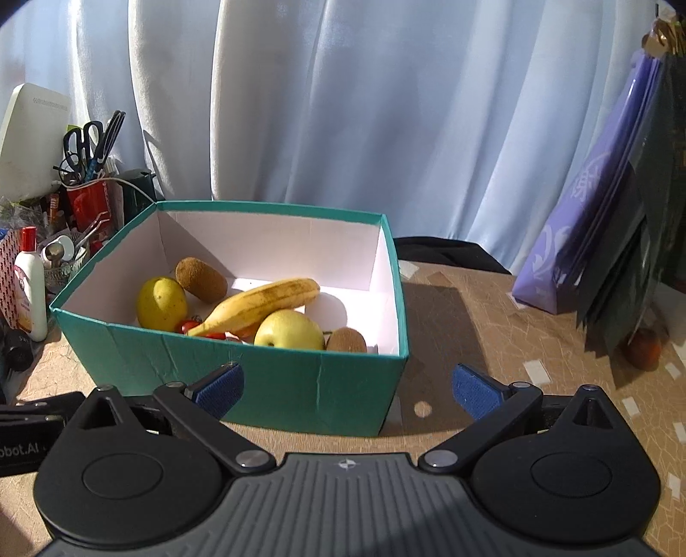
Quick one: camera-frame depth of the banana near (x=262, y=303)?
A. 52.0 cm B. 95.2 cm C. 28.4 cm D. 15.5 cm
C
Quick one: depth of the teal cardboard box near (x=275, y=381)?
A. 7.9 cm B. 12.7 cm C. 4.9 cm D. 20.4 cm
D
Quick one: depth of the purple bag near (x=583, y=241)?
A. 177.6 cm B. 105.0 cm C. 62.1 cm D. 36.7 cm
D
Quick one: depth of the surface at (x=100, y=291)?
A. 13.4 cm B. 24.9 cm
B
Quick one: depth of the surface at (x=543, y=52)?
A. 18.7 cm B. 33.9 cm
B
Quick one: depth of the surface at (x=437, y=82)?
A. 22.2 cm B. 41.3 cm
B
